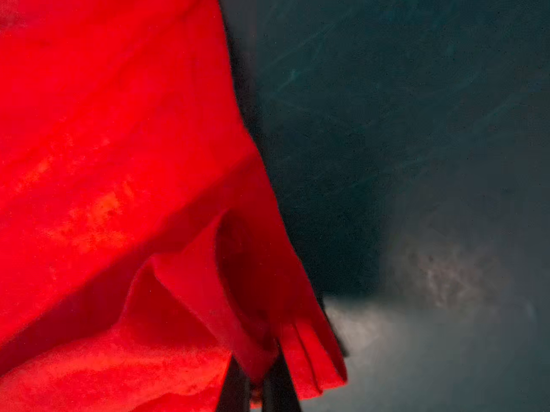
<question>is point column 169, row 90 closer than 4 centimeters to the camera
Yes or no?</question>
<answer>No.</answer>
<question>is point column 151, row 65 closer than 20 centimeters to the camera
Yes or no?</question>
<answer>Yes.</answer>
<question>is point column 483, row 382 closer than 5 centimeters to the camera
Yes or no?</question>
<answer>No.</answer>
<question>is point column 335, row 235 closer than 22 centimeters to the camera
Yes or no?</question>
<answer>Yes.</answer>
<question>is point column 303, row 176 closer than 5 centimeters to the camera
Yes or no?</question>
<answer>No.</answer>
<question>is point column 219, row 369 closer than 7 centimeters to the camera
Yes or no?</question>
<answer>No.</answer>
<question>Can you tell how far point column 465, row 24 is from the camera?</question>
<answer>It's roughly 8.2 centimeters from the lens.</answer>
